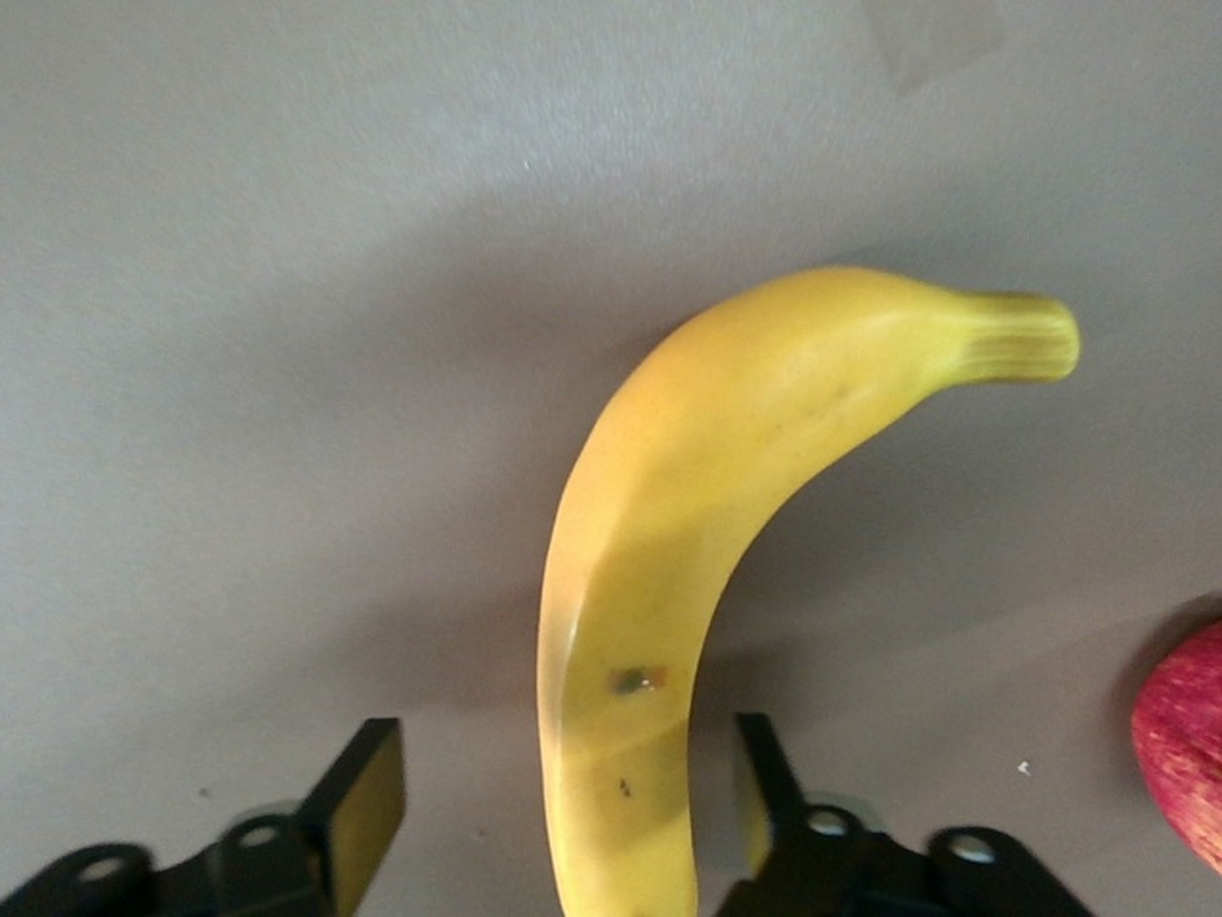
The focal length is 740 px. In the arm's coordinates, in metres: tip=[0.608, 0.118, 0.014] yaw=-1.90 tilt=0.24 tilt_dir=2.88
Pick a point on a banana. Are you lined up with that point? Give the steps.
Banana: at (783, 377)
Where the gripper would land: (570, 746)
Gap right in the image ≈ 0.042 m
Gap up in the image ≈ 0.084 m
Image right, in the arm's axes = (cos(yaw), sin(yaw)) = (cos(-1.90), sin(-1.90)) = (-0.323, -0.946)
Image up, in the arm's axes = (-sin(yaw), cos(yaw)) = (0.946, -0.323)
Move = gap right × image right + gap up × image up = 0.042 × (-0.323, -0.946) + 0.084 × (0.946, -0.323) = (0.066, -0.067) m
New position = tip + move = (0.608, 0.118) + (0.066, -0.067) = (0.674, 0.051) m
Length of the move = √(0.066² + (-0.067)²) = 0.094 m
Lined up (within 0.02 m)? 0.094 ≥ 0.02, so no
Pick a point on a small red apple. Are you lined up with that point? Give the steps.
Small red apple: at (1177, 715)
Where the gripper would land: (570, 746)
Gap right in the image ≈ 0.144 m
Gap up in the image ≈ -0.004 m
Image right, in the arm's axes = (cos(yaw), sin(yaw)) = (cos(-1.90), sin(-1.90)) = (-0.323, -0.946)
Image up, in the arm's axes = (-sin(yaw), cos(yaw)) = (0.946, -0.323)
Move = gap right × image right + gap up × image up = 0.144 × (-0.323, -0.946) + (-0.004) × (0.946, -0.323) = (-0.050, -0.135) m
New position = tip + move = (0.608, 0.118) + (-0.050, -0.135) = (0.558, -0.017) m
Length of the move = √((-0.050)² + (-0.135)²) = 0.144 m
Lined up (within 0.02 m)? 0.144 ≥ 0.02, so no
